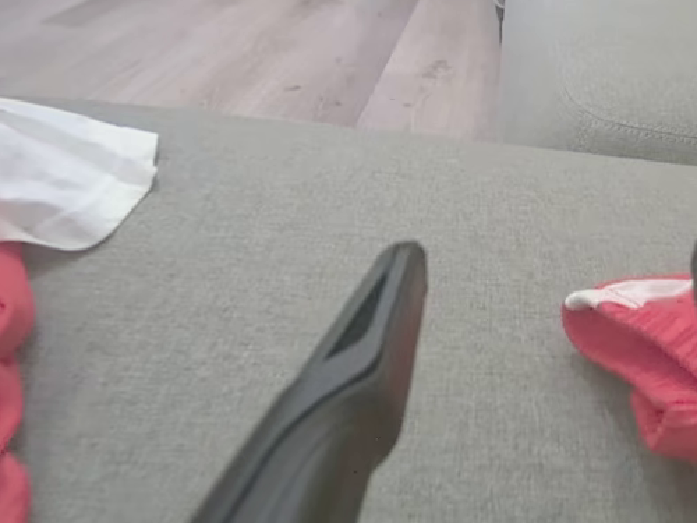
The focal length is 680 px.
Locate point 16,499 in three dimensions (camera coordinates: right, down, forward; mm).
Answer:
(-80, 59, 202)

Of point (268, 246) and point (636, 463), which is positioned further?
point (268, 246)

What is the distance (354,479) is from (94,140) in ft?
0.990

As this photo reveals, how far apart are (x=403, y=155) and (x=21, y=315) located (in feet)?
0.664

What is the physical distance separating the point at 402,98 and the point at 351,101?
10.4 centimetres

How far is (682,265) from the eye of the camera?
0.280 metres

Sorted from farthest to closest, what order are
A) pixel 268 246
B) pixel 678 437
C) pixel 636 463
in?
pixel 268 246 → pixel 636 463 → pixel 678 437

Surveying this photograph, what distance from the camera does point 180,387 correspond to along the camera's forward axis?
238 mm

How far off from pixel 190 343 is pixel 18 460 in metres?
0.056

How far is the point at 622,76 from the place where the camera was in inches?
23.54

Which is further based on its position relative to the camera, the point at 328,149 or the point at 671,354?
the point at 328,149

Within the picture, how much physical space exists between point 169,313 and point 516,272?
0.424 ft

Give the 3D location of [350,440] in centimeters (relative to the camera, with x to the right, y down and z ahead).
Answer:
(0.1, 1.9, 7.9)

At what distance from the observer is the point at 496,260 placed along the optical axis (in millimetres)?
287

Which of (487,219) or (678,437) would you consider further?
(487,219)

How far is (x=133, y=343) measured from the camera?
255 millimetres

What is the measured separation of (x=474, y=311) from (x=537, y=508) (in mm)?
84

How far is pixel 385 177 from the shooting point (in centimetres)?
35.7

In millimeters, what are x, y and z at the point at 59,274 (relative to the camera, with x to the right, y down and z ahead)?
(-102, 3, 288)

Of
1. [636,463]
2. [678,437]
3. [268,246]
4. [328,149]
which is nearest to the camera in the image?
[678,437]

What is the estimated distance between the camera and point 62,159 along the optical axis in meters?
0.331

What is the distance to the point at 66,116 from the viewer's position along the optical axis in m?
0.361

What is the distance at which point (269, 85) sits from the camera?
142.0 centimetres
